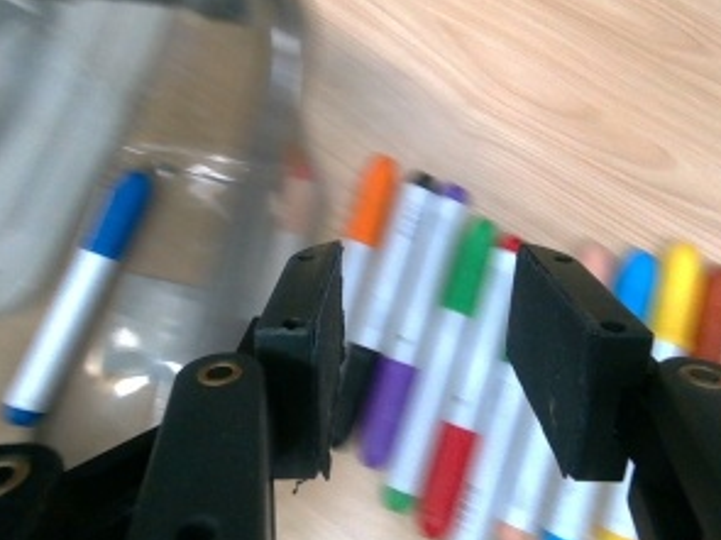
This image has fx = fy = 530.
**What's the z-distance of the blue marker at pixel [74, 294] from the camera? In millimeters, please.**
269

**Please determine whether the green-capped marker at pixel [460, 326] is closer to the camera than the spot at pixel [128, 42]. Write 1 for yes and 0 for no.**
1

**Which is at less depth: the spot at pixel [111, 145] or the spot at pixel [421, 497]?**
spot at pixel [421, 497]

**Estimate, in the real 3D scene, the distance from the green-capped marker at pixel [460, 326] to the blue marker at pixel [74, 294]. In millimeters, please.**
191

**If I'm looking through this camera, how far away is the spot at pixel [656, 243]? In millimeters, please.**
246

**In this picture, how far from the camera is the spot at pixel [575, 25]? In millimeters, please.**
279

